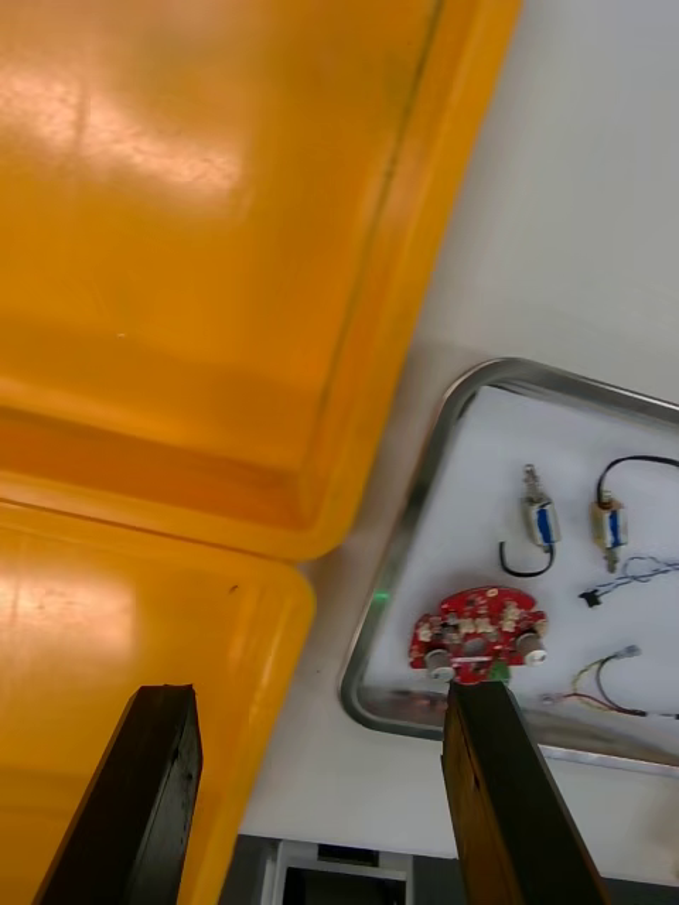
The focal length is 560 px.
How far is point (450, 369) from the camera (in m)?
0.323
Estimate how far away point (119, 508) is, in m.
0.263
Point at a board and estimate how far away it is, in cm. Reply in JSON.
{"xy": [477, 634], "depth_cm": 36.8}
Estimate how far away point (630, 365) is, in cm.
33.1
